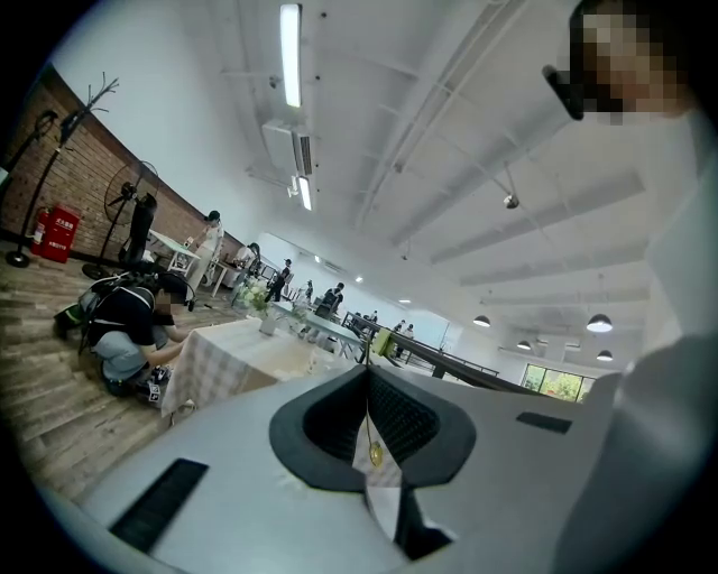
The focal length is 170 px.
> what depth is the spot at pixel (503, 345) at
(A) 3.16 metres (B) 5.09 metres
B
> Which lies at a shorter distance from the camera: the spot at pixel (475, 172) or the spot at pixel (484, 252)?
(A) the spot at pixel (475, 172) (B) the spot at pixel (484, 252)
A
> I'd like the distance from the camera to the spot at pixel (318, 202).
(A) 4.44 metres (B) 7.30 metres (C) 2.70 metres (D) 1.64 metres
A
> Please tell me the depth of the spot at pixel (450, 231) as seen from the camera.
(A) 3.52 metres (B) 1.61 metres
A
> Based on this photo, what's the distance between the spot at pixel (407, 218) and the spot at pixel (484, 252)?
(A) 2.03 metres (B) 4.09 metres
A
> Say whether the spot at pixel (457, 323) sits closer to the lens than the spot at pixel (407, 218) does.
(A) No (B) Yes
A
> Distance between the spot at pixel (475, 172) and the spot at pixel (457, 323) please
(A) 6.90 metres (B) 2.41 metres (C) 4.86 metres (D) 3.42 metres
C
